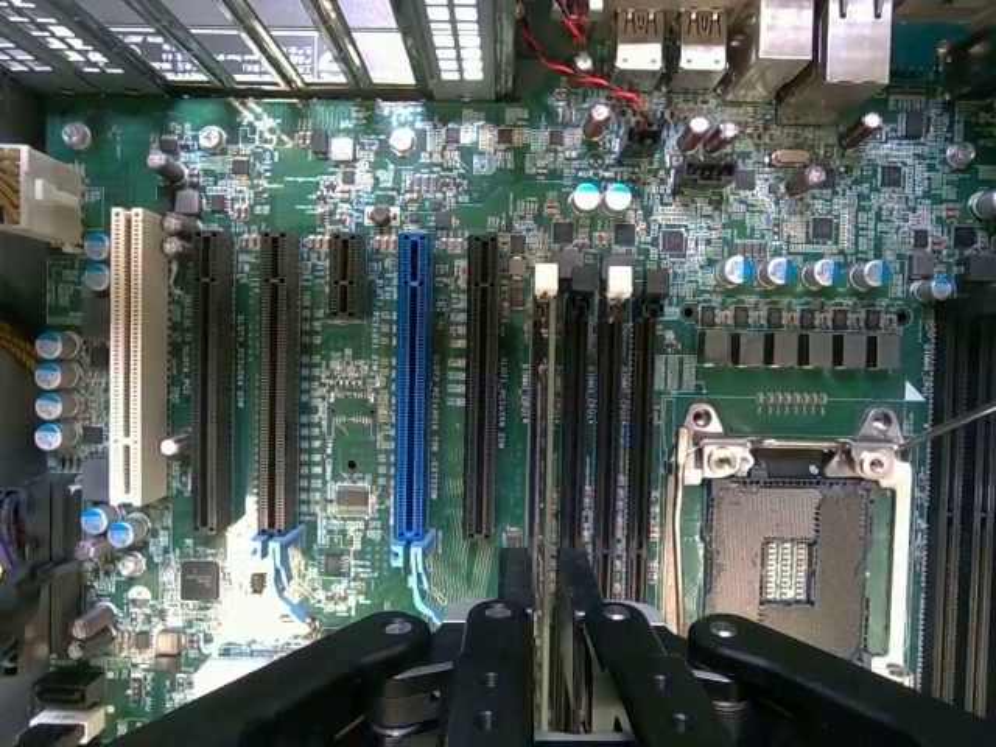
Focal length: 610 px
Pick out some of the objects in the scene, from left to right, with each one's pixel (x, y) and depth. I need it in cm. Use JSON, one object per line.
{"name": "silver cylindrical capacitor", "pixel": [49, 406], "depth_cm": 18.0}
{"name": "silver cylindrical capacitor", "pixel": [50, 375], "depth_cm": 18.0}
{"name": "silver cylindrical capacitor", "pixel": [52, 344], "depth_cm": 18.0}
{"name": "silver cylindrical capacitor", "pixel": [103, 615], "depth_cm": 18.7}
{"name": "white expansion slot", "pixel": [139, 268], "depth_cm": 17.3}
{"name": "black expansion slot", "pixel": [213, 294], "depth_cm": 18.0}
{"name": "black expansion slot", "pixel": [277, 469], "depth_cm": 18.3}
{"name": "blue expansion slot", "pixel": [414, 308], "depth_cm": 18.2}
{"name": "black expansion slot", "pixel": [483, 343], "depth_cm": 18.5}
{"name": "silver cylindrical capacitor", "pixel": [598, 120], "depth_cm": 17.6}
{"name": "silver cylindrical capacitor", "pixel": [694, 131], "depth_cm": 17.4}
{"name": "silver cylindrical capacitor", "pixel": [722, 136], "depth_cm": 17.5}
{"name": "silver cylindrical capacitor", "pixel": [732, 273], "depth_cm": 18.0}
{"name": "silver cylindrical capacitor", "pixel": [772, 273], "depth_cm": 18.0}
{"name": "silver cylindrical capacitor", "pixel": [810, 178], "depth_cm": 17.5}
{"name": "silver cylindrical capacitor", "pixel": [819, 276], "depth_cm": 17.9}
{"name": "silver cylindrical capacitor", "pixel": [867, 276], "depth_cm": 17.9}
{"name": "silver cylindrical capacitor", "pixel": [867, 125], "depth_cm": 17.4}
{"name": "silver cylindrical capacitor", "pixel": [936, 290], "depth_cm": 18.0}
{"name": "silver cylindrical capacitor", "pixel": [982, 204], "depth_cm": 18.4}

